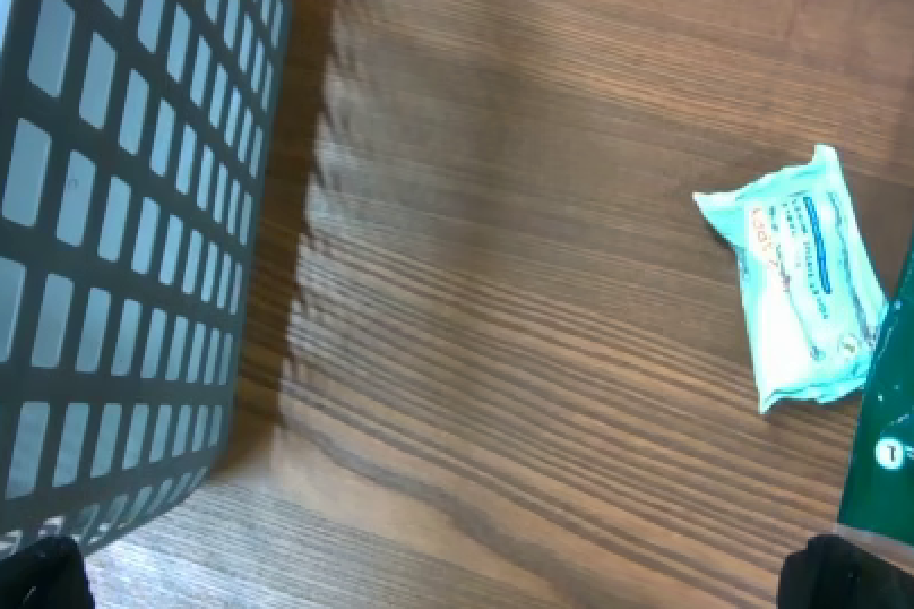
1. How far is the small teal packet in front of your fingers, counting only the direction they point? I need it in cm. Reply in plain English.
The small teal packet is 25.3 centimetres ahead.
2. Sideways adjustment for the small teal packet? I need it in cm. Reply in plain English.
For the small teal packet: 18.0 centimetres to the right.
